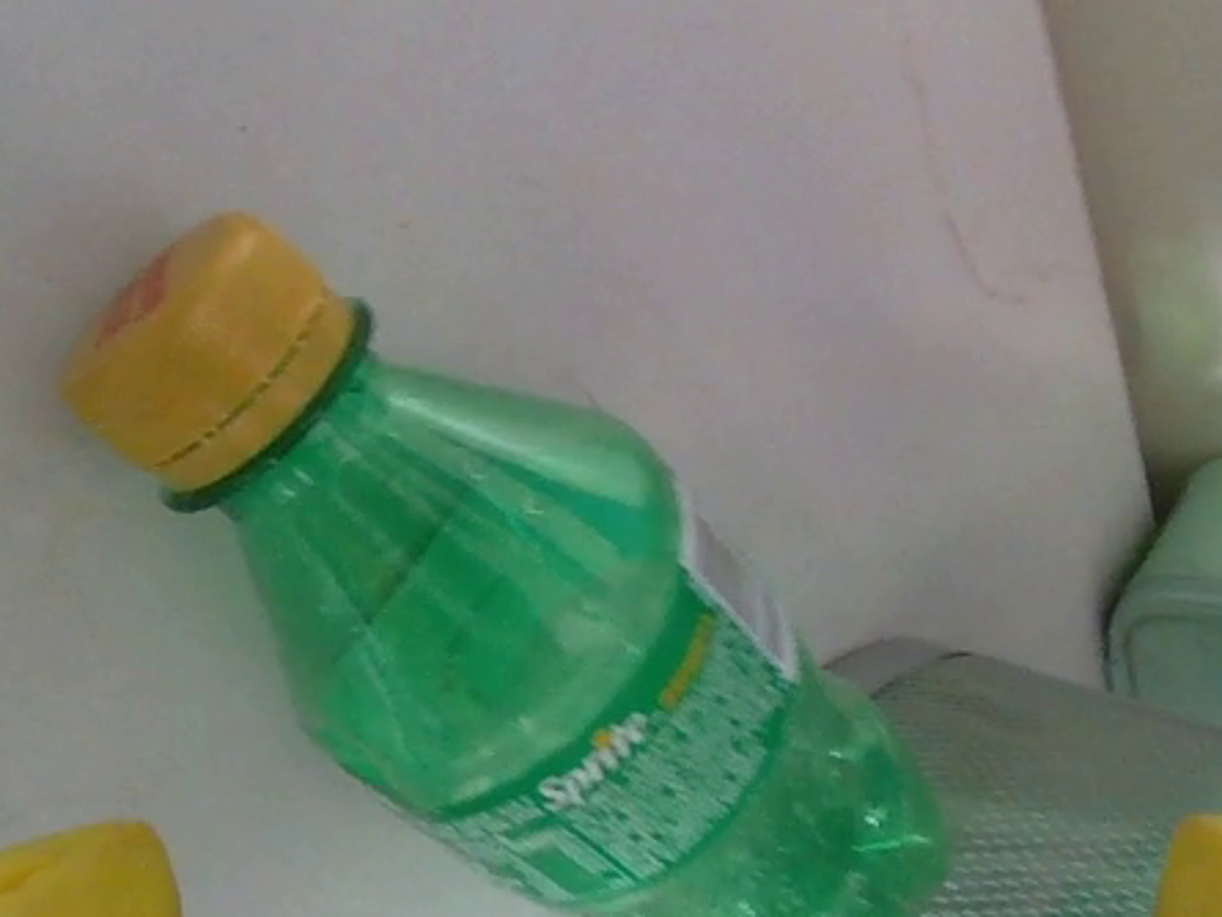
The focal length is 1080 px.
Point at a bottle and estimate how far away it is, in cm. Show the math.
Pixel: (561, 693)
Opposite edges: (383, 794), (650, 445)
Size in pixels = sqrt((650 - 383)^2 + (794 - 445)^2) = 439 px
Physical size ≈ 5.6 cm
Depth = focal length * physical size / size in pixels = 1080 * 5.6 / 439 = 13.8 cm
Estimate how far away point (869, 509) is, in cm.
27.1
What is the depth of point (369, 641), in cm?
12.6
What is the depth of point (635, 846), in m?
0.138
